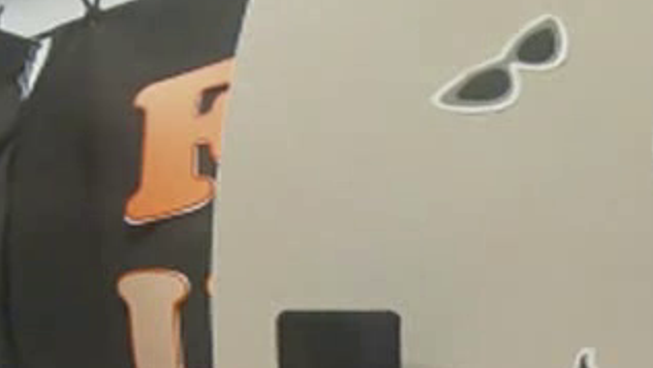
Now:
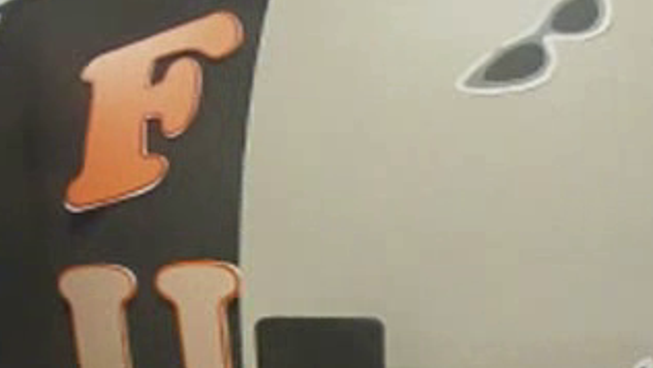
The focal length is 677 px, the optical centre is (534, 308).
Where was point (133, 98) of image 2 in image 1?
[184, 125]
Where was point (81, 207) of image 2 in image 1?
[139, 220]
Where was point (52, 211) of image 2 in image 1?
[111, 223]
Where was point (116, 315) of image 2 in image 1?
[170, 315]
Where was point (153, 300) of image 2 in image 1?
[204, 302]
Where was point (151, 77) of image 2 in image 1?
[200, 107]
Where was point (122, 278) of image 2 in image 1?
[177, 282]
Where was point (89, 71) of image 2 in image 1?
[142, 98]
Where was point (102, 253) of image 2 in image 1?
[158, 260]
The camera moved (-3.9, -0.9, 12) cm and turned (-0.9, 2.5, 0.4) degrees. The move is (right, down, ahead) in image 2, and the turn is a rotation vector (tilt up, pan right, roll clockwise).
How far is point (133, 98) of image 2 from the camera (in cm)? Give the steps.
Match in image 1: (184, 125)
Lens distortion: too large to triangulate
Depth ≈ 78.6 cm
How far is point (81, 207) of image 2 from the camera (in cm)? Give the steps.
Match in image 1: (139, 220)
Lens distortion: too large to triangulate
Depth ≈ 79.0 cm
